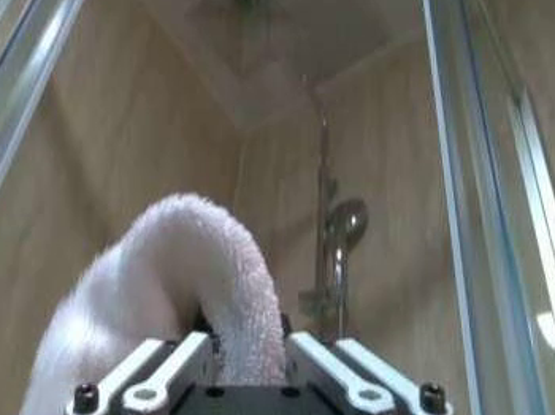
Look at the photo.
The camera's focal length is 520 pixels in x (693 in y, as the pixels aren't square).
**Which lies at a shorter distance from the camera: point <487, 168> or point <108, 18>?
Options: point <108, 18> | point <487, 168>**
point <487, 168>

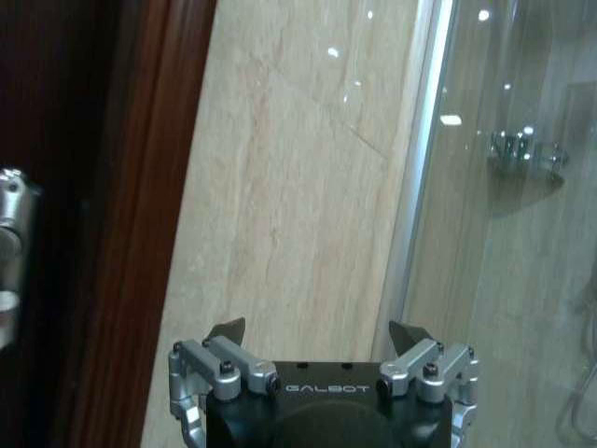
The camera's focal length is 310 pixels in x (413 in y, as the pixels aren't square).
**Which lies at a shorter distance from the camera: point <58, 101> or point <348, 201>?
Options: point <58, 101> | point <348, 201>**
point <58, 101>

